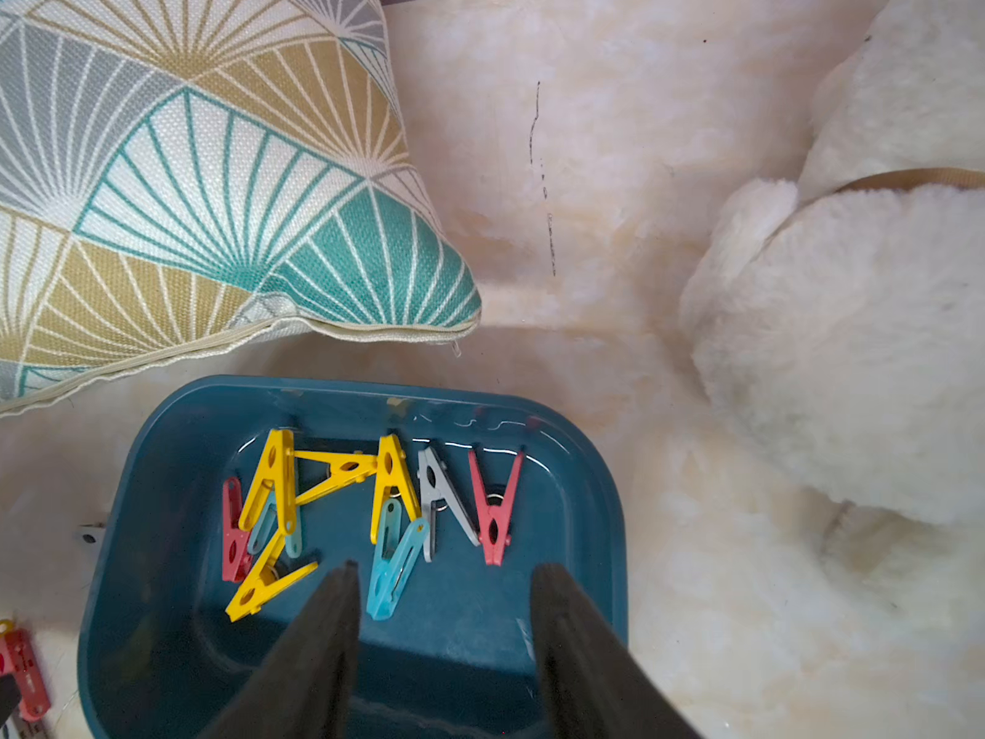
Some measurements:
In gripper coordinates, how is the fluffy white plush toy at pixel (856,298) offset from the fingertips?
0.14 m right; 0.04 m up; 0.07 m forward.
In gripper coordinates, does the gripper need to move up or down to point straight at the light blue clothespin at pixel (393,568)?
Down.
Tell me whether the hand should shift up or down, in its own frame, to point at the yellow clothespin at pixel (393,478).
Down.
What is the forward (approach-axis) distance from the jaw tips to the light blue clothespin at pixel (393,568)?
Around 0.09 m.
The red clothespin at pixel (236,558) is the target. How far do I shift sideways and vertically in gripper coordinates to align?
0.12 m left; 0.12 m down.
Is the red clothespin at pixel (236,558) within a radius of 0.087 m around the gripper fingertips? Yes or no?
No.
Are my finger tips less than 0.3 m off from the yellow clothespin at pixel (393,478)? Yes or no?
Yes.
